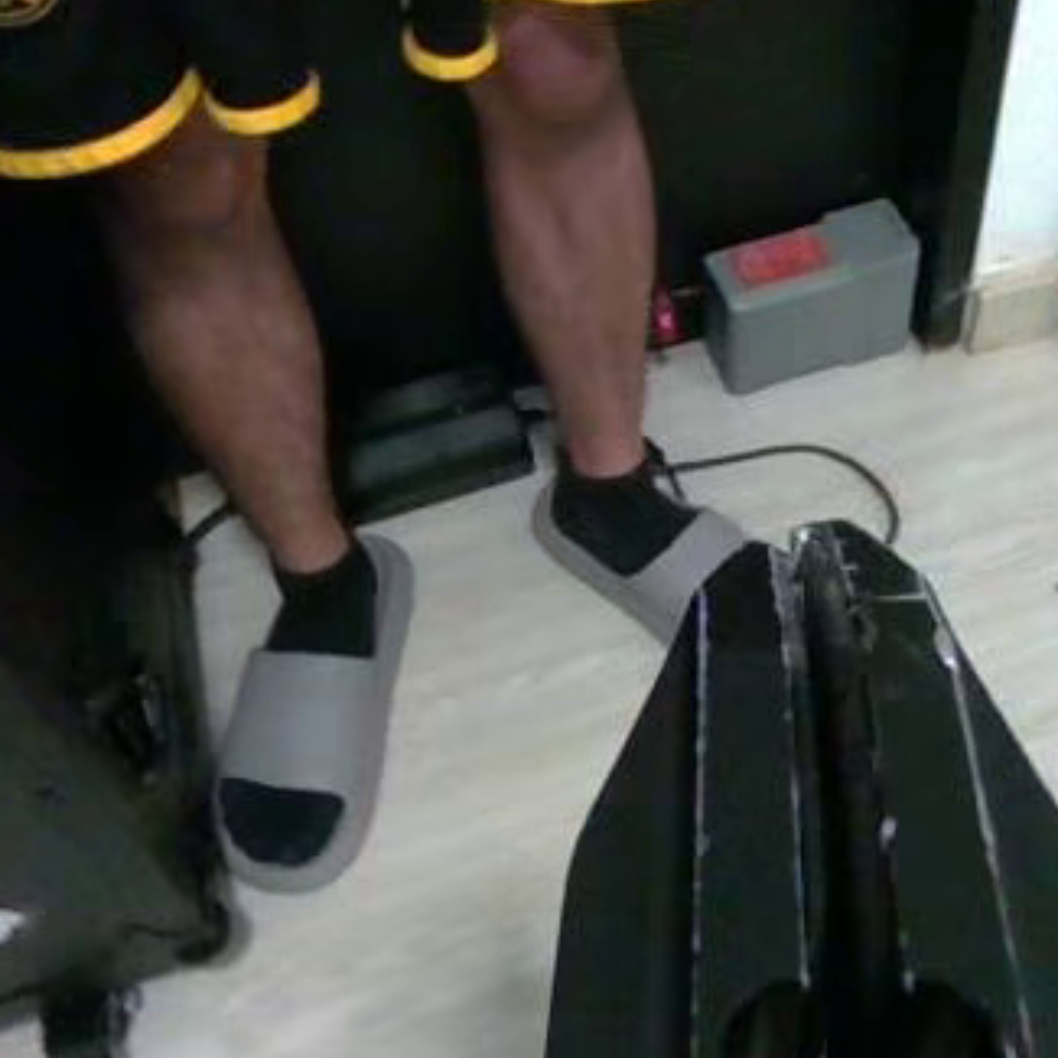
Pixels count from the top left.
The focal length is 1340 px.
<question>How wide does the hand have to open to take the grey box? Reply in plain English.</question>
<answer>Best guess: 0.120 metres.</answer>
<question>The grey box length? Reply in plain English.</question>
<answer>I make the grey box about 0.179 metres.</answer>
